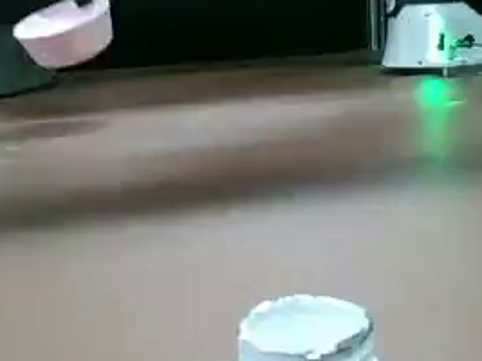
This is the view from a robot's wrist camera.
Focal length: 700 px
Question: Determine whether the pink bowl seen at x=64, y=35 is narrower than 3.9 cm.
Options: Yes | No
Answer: No

